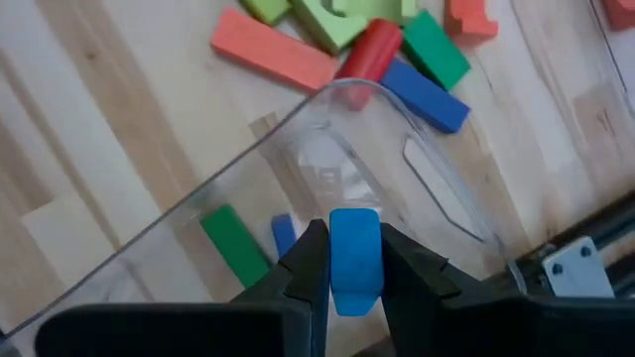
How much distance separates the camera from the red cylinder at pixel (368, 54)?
228 mm
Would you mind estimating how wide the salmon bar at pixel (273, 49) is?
32 mm
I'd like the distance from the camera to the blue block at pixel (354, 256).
92 mm
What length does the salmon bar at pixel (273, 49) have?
88 mm
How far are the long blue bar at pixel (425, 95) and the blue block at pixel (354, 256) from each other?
192 mm
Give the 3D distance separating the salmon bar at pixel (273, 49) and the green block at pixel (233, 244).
144 mm
